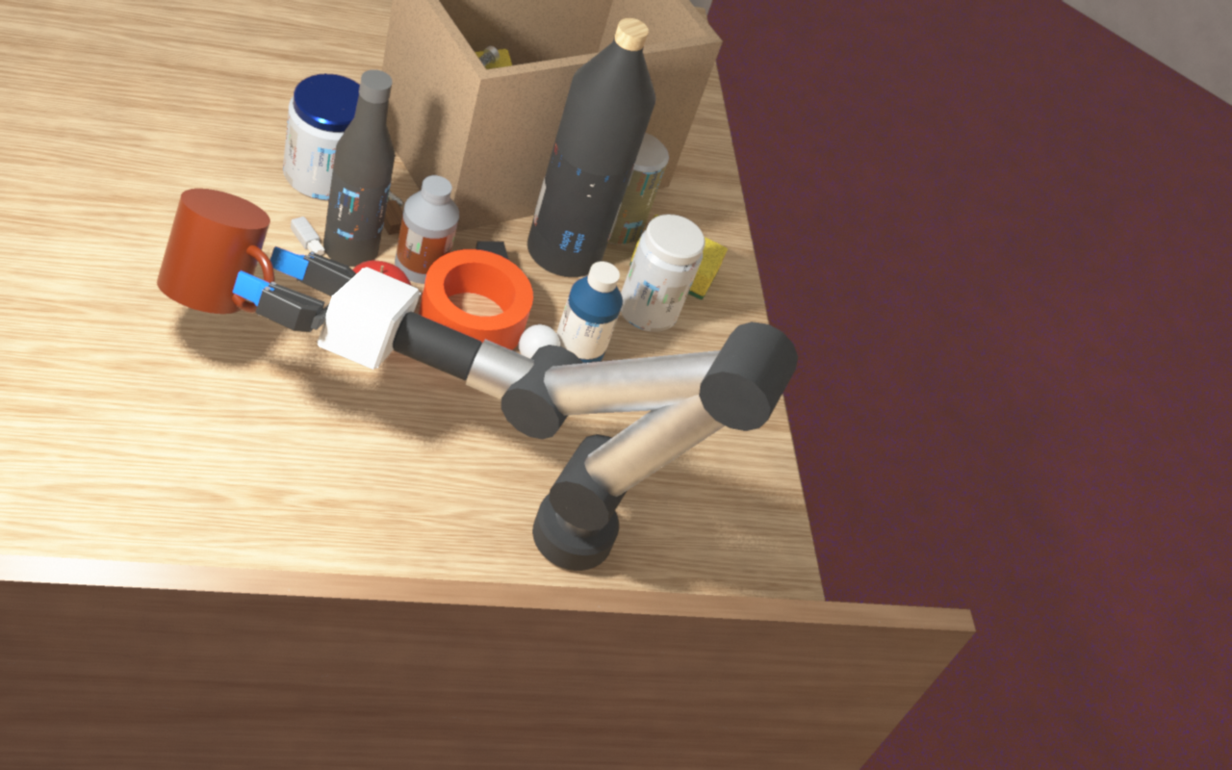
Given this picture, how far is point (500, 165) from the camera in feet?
5.18

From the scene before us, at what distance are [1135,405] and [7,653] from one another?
214.0 centimetres

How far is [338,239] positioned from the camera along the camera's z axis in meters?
1.53

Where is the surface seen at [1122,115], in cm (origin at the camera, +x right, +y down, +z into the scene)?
(114.1, -60.6, 328.0)

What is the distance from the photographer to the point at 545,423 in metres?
1.33

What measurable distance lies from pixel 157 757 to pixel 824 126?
6.962 feet

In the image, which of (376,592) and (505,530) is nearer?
(376,592)

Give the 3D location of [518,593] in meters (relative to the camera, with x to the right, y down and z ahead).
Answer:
(-0.072, 0.154, 1.076)

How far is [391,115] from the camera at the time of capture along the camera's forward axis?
65.94 inches

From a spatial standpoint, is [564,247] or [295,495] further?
[564,247]

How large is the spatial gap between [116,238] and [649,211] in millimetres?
576

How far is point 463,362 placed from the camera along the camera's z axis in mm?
1330

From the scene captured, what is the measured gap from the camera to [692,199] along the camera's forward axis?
1.76 meters

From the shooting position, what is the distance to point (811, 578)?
1.44 metres

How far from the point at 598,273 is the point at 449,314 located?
0.16m

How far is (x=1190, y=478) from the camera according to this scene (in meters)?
2.58

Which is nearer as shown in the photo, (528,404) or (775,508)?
(528,404)
